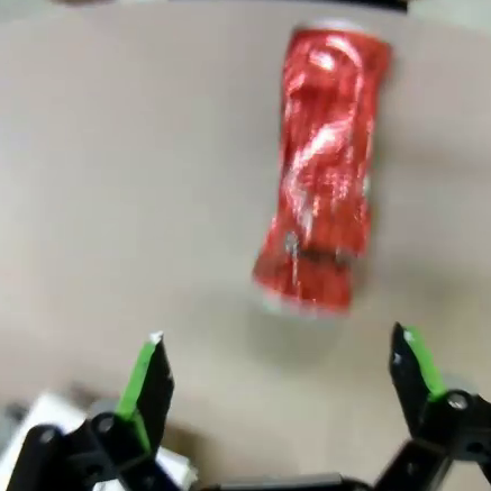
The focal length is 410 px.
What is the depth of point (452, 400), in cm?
9.7
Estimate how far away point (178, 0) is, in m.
0.229
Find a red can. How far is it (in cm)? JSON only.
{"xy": [336, 65], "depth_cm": 15.8}
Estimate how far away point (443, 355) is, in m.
0.197
